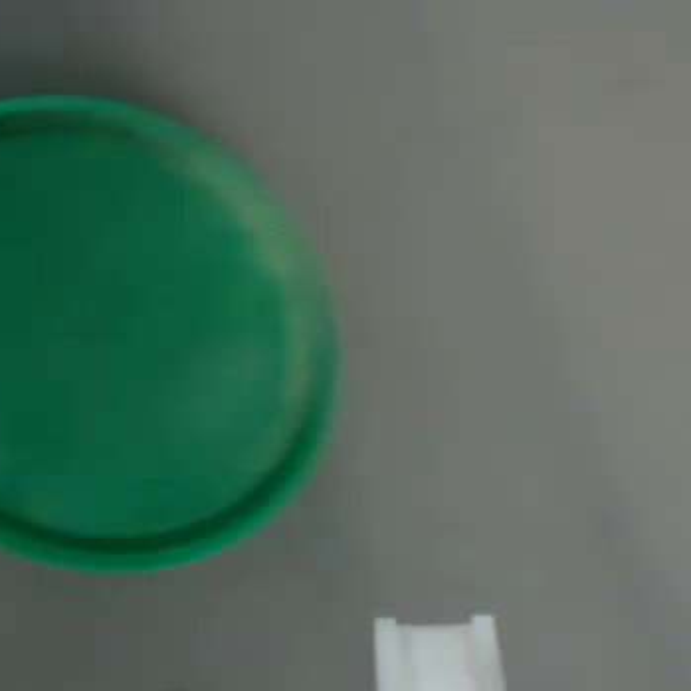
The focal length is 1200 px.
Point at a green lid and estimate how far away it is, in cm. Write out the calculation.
Location: (84, 325)
Endpoints: (83, 98), (83, 569)
Apparent span = 569 - 98 = 471 px
True span ≈ 8.6 cm
Depth = focal length × true span / apparent span = 1200 × 8.6 / 471 = 21.9 cm
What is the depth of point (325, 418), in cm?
22.3
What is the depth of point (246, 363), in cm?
22.1
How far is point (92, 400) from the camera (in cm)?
22.3
